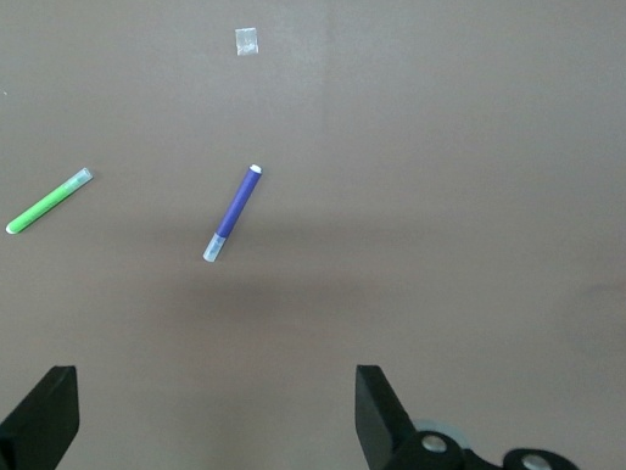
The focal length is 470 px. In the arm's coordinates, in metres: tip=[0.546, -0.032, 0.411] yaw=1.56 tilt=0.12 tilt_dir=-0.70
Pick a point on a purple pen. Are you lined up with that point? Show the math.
Purple pen: pixel (233, 213)
Spot straight below the gripper: (266, 185)
Error right in the image ≈ -0.041 m
Error up in the image ≈ -0.032 m
Image right, in the arm's axes = (cos(yaw), sin(yaw)) = (cos(1.56), sin(1.56)) = (0.011, 1.000)
Image up, in the arm's axes = (-sin(yaw), cos(yaw)) = (-1.000, 0.011)
Move = error right * image right + error up * image up = -0.041 * (0.011, 1.000) + (-0.032) * (-1.000, 0.011) = (0.032, -0.041) m
Target = tip + move = (0.546, -0.032) + (0.032, -0.041) = (0.578, -0.073) m
Length of the move = sqrt(0.032^2 + (-0.041)^2) = 0.052 m
Lined up (within 0.02 m)? 0.052 >= 0.02, so no
